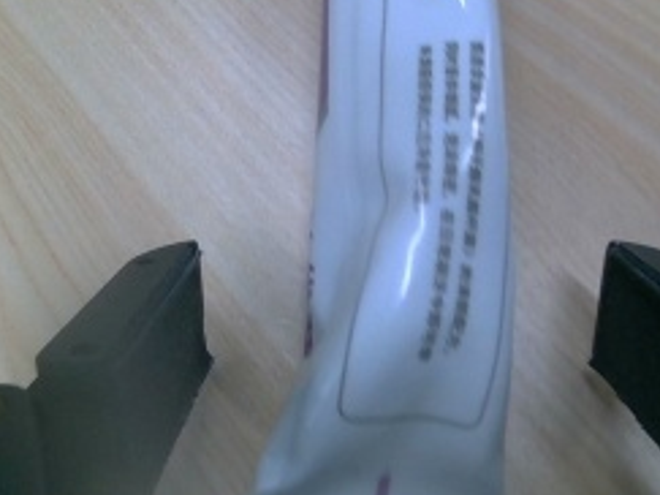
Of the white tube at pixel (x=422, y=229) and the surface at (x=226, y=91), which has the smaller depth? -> The white tube at pixel (x=422, y=229), by the look of it.
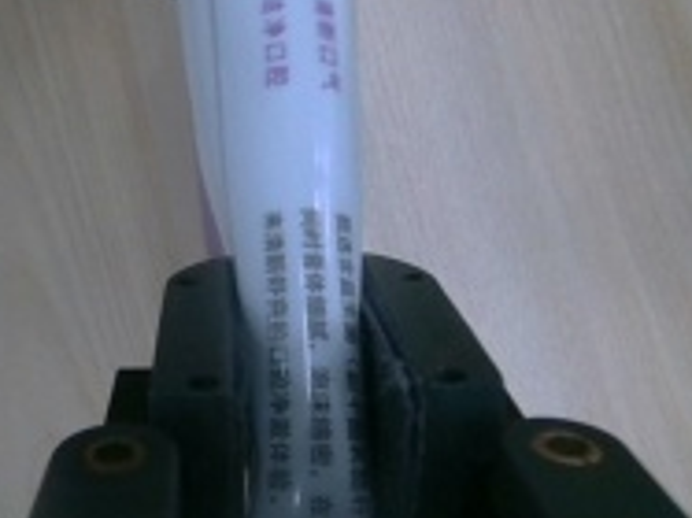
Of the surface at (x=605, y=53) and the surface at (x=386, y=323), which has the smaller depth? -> The surface at (x=386, y=323), by the look of it.
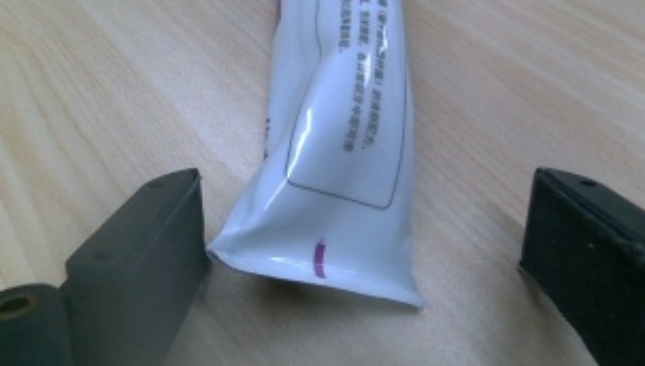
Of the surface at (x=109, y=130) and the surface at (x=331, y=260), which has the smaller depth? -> The surface at (x=331, y=260), by the look of it.
